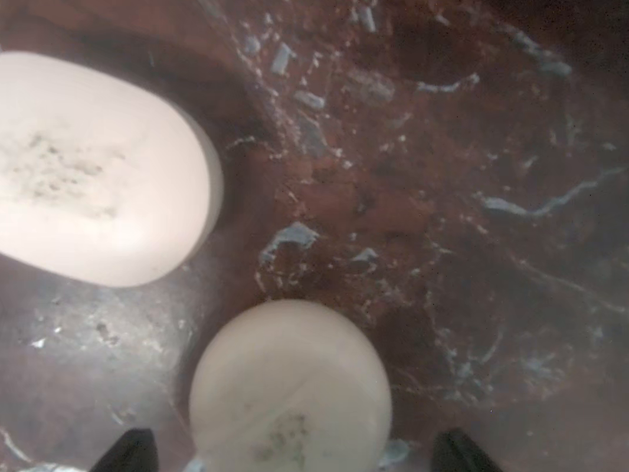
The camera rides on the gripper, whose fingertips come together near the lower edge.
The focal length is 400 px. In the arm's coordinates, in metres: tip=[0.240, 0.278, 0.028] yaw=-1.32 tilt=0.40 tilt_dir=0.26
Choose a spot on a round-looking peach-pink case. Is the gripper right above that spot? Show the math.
Round-looking peach-pink case: pixel (289, 406)
Spot straight below the gripper: (293, 448)
Offset right in the image ≈ -0.001 m
Offset up in the image ≈ 0.013 m
Image right, in the arm's axes = (cos(yaw), sin(yaw)) = (cos(-1.32), sin(-1.32)) = (0.248, -0.969)
Image up, in the arm's axes = (-sin(yaw), cos(yaw)) = (0.969, 0.248)
Move = offset right · image right + offset up · image up = -0.001 · (0.248, -0.969) + 0.013 · (0.969, 0.248) = (0.012, 0.004) m
Goal = tip + move = (0.240, 0.278) + (0.012, 0.004) = (0.252, 0.282) m
Length of the move = √(0.012² + 0.004²) = 0.013 m
Lined up (within 0.02 m)? 0.013 < 0.02, so yes
